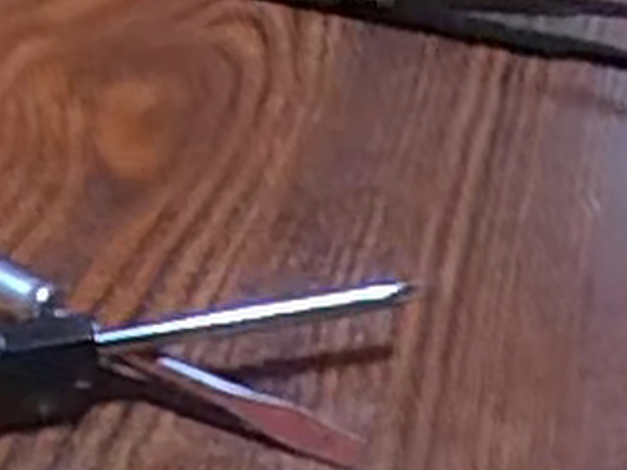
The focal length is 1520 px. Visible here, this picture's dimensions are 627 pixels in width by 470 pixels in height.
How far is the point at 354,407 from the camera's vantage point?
0.857 feet

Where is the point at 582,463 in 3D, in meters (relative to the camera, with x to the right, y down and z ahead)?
(0.045, 0.039, 0.258)

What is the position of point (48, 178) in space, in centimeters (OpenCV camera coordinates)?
(-5.3, -1.1, 30.1)

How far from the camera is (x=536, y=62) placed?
0.359 metres

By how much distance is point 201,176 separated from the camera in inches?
12.15

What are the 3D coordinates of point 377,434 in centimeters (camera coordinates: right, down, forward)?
(1.1, 3.4, 25.5)

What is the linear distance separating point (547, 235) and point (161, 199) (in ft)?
0.254

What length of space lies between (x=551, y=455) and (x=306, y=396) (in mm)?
43

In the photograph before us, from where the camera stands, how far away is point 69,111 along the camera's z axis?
32.0 cm

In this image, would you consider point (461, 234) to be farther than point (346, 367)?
Yes

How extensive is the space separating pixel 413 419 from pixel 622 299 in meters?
0.056

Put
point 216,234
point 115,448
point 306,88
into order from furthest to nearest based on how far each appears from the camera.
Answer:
point 306,88, point 216,234, point 115,448

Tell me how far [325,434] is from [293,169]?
7.7cm

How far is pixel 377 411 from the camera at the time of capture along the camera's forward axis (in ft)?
0.857

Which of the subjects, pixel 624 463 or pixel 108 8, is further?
pixel 108 8

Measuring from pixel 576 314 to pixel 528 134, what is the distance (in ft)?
0.197

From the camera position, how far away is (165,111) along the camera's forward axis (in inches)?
12.93

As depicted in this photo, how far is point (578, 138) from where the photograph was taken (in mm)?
338

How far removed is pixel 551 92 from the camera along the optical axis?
353mm

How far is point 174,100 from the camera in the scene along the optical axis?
0.332 meters

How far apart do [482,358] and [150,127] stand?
0.093m

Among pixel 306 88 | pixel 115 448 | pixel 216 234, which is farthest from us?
pixel 306 88

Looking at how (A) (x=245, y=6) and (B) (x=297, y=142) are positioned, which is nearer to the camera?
(B) (x=297, y=142)
